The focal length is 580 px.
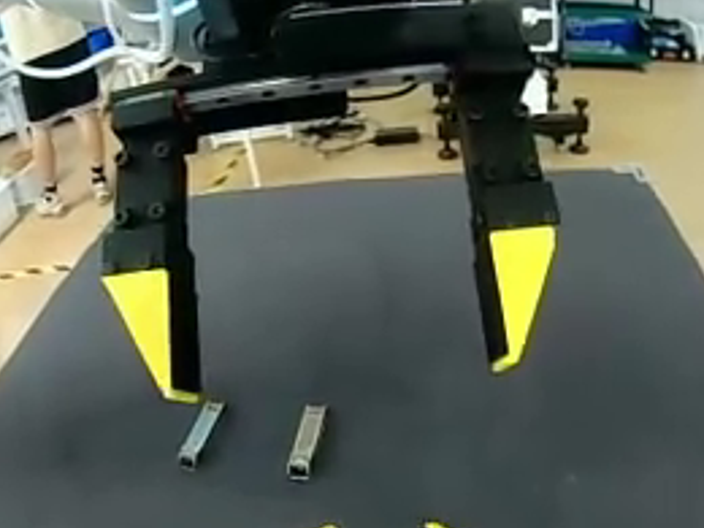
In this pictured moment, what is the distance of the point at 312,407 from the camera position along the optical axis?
39.4cm

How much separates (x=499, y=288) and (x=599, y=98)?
3.033m

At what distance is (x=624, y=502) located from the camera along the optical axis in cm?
29.4

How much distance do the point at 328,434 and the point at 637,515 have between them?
21.1 centimetres

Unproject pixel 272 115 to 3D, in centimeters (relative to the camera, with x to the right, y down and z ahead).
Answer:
(-2.7, -5.0, 18.8)

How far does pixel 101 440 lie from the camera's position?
15.90 inches

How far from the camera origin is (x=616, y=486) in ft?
1.000

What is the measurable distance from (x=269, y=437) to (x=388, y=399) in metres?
0.089

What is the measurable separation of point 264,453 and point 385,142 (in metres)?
2.415

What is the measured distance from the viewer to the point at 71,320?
21.41 inches

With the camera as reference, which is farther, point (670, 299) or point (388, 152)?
point (388, 152)

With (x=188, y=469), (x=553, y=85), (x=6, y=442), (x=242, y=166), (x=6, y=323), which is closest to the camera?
(x=188, y=469)

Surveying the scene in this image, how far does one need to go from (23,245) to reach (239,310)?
265.8 cm

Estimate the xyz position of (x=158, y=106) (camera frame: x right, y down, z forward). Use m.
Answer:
(-0.061, -0.050, 0.170)

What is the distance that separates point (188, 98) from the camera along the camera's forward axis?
0.176 meters

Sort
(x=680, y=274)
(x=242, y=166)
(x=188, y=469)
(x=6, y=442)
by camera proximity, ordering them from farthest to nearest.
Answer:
(x=242, y=166), (x=680, y=274), (x=6, y=442), (x=188, y=469)

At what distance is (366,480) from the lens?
1.128 ft

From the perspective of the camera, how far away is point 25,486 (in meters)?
0.371

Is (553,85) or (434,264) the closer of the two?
(434,264)

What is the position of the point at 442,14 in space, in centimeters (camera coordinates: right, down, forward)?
(2.7, -7.9, 16.6)

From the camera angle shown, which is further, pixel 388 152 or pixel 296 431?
pixel 388 152

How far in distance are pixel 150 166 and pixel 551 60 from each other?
3302mm

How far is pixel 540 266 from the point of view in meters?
0.146
